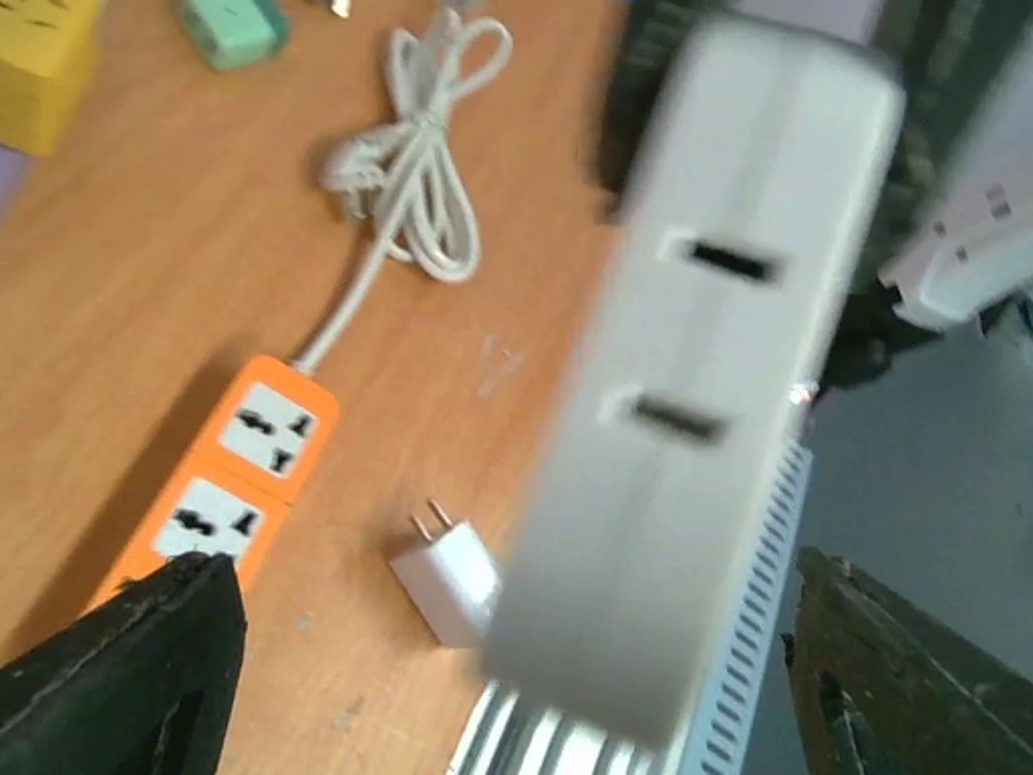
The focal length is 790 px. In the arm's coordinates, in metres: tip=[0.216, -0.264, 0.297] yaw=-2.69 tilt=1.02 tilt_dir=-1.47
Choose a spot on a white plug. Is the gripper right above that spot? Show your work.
White plug: pixel (448, 576)
Going straight down, the gripper lands at: (160, 679)
Error right in the picture ≈ 0.105 m
Error up in the picture ≈ 0.045 m
Picture right, in the arm's axes = (cos(yaw), sin(yaw)) = (cos(-2.69), sin(-2.69)) = (-0.900, -0.436)
Picture up, in the arm's axes = (-sin(yaw), cos(yaw)) = (0.436, -0.900)
Move = error right × picture right + error up × picture up = 0.105 × (-0.900, -0.436) + 0.045 × (0.436, -0.900) = (-0.075, -0.086) m
Target = tip + move = (0.216, -0.264) + (-0.075, -0.086) = (0.141, -0.350) m
Length of the move = √((-0.075)² + (-0.086)²) = 0.114 m
Lined up (within 0.02 m)? 0.114 ≥ 0.02, so no
